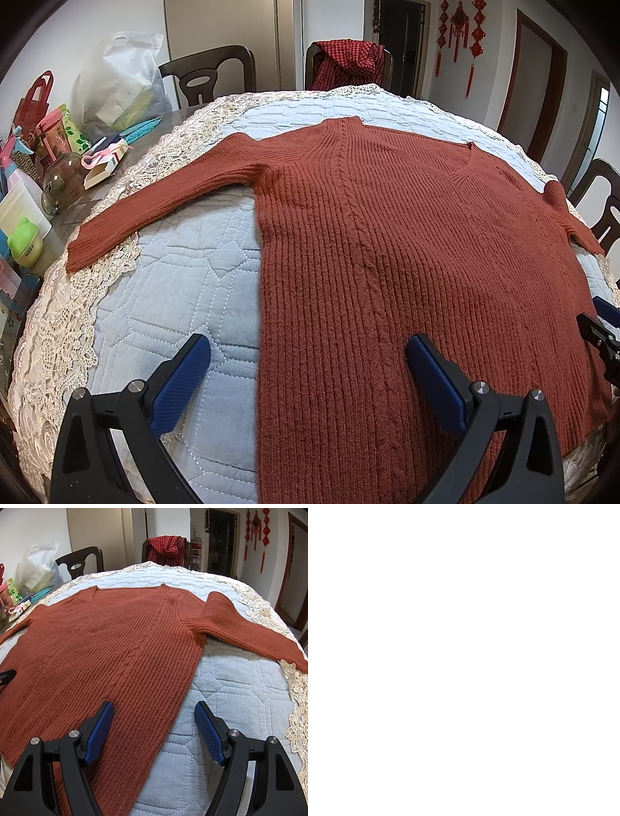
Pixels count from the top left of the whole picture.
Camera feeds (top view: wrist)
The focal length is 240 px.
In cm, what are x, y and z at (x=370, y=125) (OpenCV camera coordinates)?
(8.9, -19.8, 28.5)

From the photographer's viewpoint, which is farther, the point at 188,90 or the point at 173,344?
the point at 188,90

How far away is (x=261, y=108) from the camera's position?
36.6cm

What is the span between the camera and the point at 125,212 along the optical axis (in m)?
0.171

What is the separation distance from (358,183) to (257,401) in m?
0.167

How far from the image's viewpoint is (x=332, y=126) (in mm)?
257

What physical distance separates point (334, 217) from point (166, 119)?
60.2 centimetres

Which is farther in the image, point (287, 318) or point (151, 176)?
point (151, 176)

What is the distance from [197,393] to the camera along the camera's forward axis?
0.094 meters

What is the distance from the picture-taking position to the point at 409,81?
96.74 inches

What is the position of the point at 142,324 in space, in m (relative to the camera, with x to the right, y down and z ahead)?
(-0.096, 0.034, 0.113)

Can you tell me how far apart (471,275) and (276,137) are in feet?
0.798

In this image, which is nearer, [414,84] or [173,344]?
[173,344]

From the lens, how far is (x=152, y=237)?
158mm

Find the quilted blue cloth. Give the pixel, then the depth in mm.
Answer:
[186, 279], 135 mm

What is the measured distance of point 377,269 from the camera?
0.421 ft

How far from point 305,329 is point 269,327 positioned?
17 millimetres

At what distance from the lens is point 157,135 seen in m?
0.363
